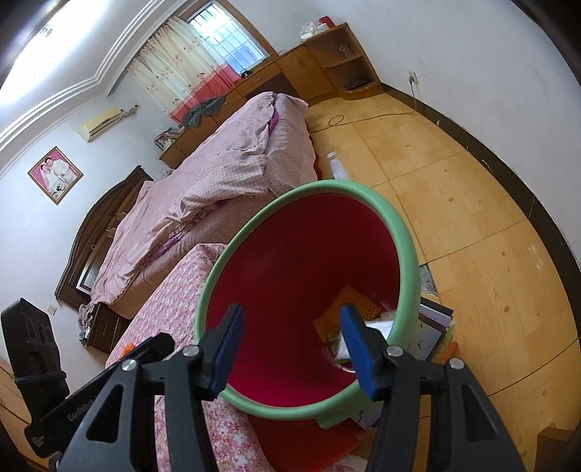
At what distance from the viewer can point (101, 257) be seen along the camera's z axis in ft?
5.595

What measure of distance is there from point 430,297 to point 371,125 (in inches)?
52.05

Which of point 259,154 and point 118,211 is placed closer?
point 259,154

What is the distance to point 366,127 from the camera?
54.46 inches

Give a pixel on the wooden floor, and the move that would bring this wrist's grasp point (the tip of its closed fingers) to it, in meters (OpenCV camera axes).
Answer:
[472,218], offset (0.687, -0.166, 0.501)

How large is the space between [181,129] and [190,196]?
300.0 cm

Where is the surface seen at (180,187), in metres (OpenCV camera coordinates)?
(-0.711, -0.415, 1.264)

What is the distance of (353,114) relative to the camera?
1.621m

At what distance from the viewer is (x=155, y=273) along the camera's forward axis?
0.982 metres

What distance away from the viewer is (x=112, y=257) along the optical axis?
1602mm

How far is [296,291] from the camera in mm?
363

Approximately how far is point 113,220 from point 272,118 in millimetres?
2156

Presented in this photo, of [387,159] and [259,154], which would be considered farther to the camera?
[387,159]

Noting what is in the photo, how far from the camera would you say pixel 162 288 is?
16.40 inches

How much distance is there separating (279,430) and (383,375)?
0.205 m

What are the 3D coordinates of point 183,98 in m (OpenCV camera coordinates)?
(-1.608, -2.302, 2.453)

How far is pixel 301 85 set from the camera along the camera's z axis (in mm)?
2126
